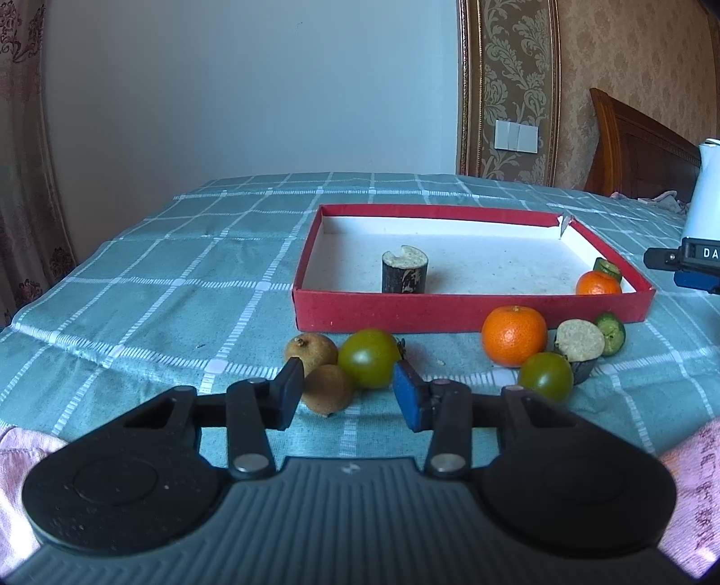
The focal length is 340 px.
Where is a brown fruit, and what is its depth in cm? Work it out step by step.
Location: (328, 389)
Edges: (309, 409), (345, 373)
Size in pixels = √((345 - 309)² + (409 - 373)²) = 51 px
Physical size ≈ 2.5 cm
Depth = focal length × physical size / size in pixels = 340 × 2.5 / 51 = 16.7 cm
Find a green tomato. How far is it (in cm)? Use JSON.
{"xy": [546, 372], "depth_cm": 14.9}
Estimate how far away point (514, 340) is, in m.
0.17
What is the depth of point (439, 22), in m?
0.70
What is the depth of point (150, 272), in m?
0.31
